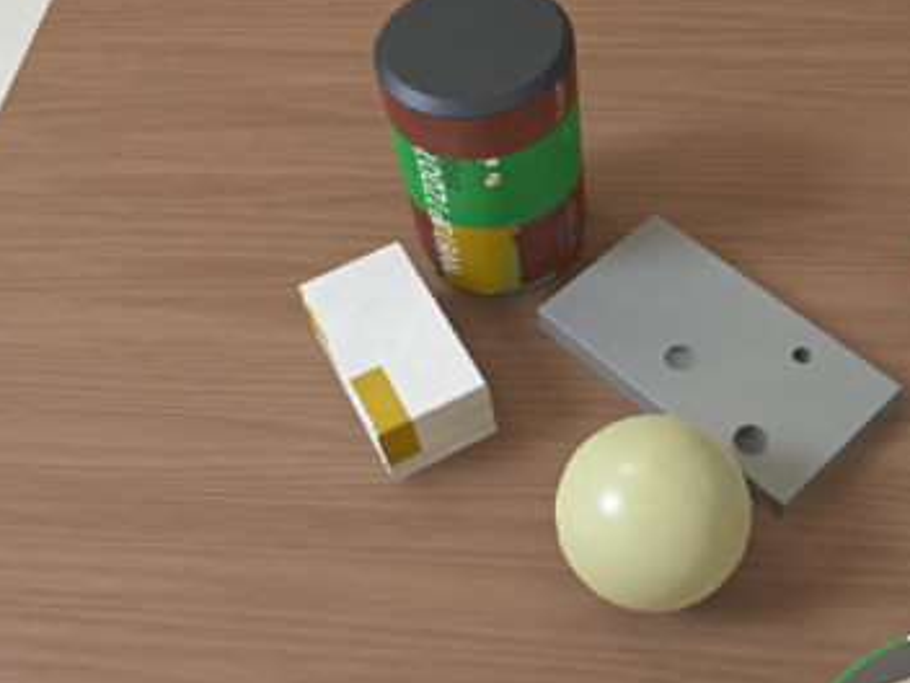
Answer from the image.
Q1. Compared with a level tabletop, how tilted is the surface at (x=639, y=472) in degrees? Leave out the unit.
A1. 8

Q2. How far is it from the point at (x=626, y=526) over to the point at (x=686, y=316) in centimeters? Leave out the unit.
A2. 13

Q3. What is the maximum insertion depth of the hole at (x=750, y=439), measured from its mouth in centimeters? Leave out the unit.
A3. 1

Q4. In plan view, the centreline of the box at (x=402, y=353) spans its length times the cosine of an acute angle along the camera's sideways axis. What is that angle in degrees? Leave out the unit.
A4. 65

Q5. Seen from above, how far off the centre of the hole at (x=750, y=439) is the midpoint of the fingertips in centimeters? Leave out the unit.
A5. 20

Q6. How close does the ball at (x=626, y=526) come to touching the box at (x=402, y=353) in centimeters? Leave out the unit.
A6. 5

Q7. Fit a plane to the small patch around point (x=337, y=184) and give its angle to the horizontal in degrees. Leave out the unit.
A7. 0

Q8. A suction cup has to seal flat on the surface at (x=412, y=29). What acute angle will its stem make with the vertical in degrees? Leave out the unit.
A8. 0

